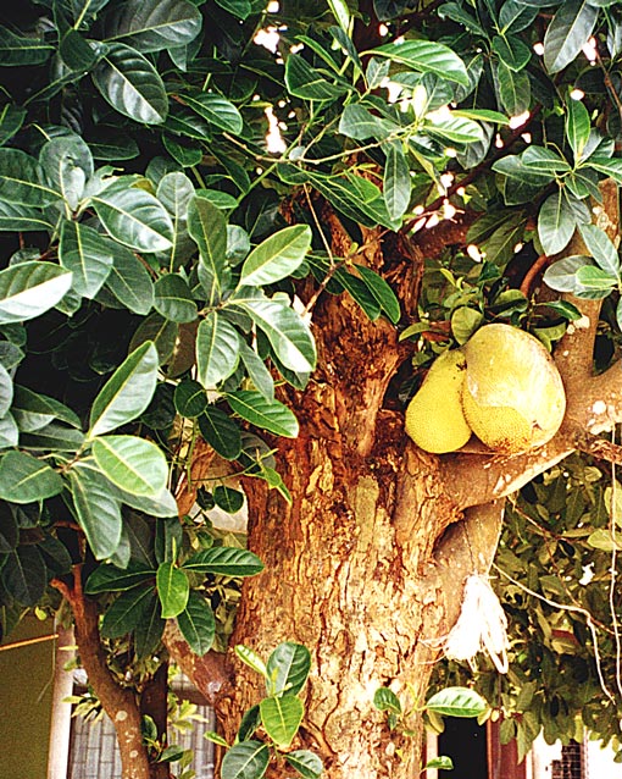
Input: Quick check: width of the green leaf near (126, 391)? Reply in plain English.
Output: Something like 7 cm.
Input: What is the length of the green leaf near (126, 391) at its widest or tallest, whichever is longer? Reply in plain English.
Output: 16 cm or so.
Input: Next, the distance between the jackfruit near (511, 390) and the green leaf near (126, 391). Reply in plain English.
Output: Straight line: 136 cm.
Input: In the real world, how wide is the jackfruit near (511, 390)? Reply in plain English.
Output: I'd put it at 23 cm.
Input: If I'm looking through this camera, how far away is the jackfruit near (511, 390)? Reply in plain English.
Output: The jackfruit near (511, 390) sits about 326 cm away.
Input: how far away is the green leaf near (126, 391) from the camera in this shot
Reply in plain English.
Output: Close to 211 cm.
